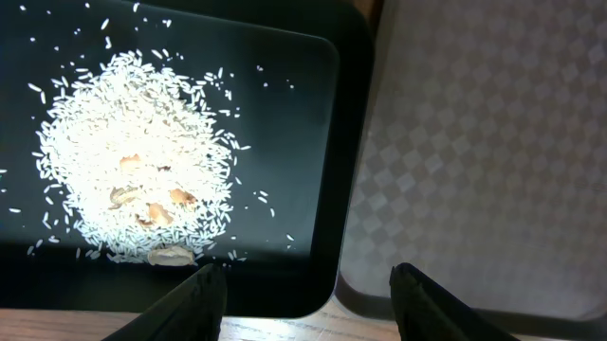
Depth to pixel <287, 251>, please. In cm, please.

22.2 centimetres.

Less than 40 centimetres between the lens and pixel <478, 179>?

Yep.

I'd like to know the distance between pixel <98, 239> and pixel <287, 251>. In cm, please.

12.6 centimetres.

What's the distance to pixel <439, 138> from the camera position, in cm?

22.4 centimetres.

